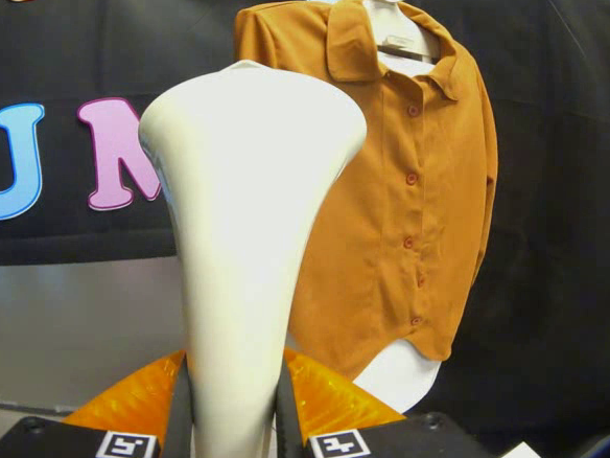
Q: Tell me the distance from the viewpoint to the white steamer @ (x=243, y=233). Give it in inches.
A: Around 4.3 inches
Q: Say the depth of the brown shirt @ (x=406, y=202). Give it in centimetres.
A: Around 45.5 centimetres
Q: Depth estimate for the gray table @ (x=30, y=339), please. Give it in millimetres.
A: Around 285 millimetres
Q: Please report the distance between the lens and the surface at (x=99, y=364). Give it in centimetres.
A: Around 28.6 centimetres
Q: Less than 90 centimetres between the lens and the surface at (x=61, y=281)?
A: Yes
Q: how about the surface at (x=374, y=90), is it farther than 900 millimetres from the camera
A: No
